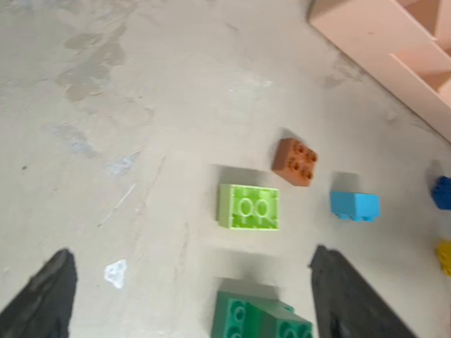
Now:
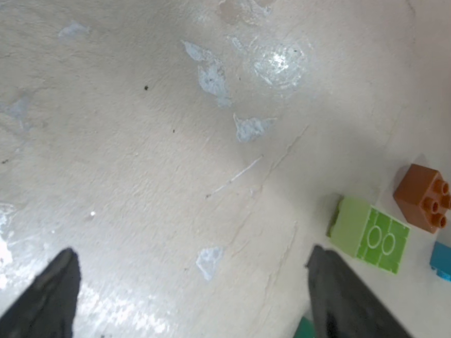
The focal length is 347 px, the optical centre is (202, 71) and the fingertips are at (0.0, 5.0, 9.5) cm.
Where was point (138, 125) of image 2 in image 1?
[26, 195]
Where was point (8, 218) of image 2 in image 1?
out of view
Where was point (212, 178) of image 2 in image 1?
[99, 211]
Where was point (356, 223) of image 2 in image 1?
[226, 202]
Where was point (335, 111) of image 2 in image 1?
[191, 126]
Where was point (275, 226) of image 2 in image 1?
[167, 228]
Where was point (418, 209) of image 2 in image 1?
[288, 172]
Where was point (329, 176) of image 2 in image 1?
[203, 175]
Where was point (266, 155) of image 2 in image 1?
[140, 179]
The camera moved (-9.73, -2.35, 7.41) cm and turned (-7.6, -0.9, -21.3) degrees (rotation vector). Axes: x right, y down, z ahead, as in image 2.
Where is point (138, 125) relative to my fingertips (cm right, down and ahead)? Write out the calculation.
In image 1: (26, 195)
Lens distortion: small
Corrected for the turn = (26, 195) rotated by (7.6, 0.9, 21.3) degrees = (13, 77)
Disparity in x = 13 - 138 = -125 px
Pixels from centre = 13 - 202 = -189 px
Depth = (focal length * move right - pixels from centre * move ahead) / disparity = (347 * (-9.73) - (-189) * 7.41) / (-125) = (-3376.31 - (-1400.49)) / (-125) = -1975.82 / (-125) = 15.8 cm
Right of the camera: about -2.9 cm
Down from the camera: about 2.3 cm
From the fingertips = (right, down, depth) - fingertips = (-2.9, 2.3, 15.8) - (0.0, 5.0, 9.5) = (-2.9, -2.7, 6.3) cm
Between the fingers? no
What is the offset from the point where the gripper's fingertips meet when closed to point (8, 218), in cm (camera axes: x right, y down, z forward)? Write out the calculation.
In image 1: out of view, so can't triangulate
Estimated depth: about 13.8 cm
Right of the camera: about -7.7 cm
Down from the camera: about 5.5 cm
From the fingertips = (right, down, depth) - fingertips = (-7.7, 5.5, 13.8) - (0.0, 5.0, 9.5) = (-7.7, 0.5, 4.3) cm
Between the fingers? no
